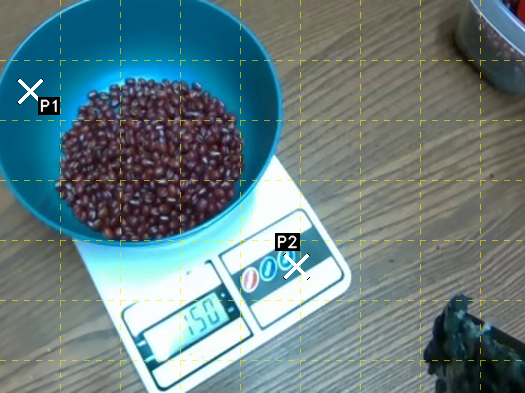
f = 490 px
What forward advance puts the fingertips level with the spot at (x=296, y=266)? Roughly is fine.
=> About 19 centimetres.
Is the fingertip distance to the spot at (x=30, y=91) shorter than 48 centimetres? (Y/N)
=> Y.
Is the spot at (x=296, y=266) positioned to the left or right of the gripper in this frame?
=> Right.
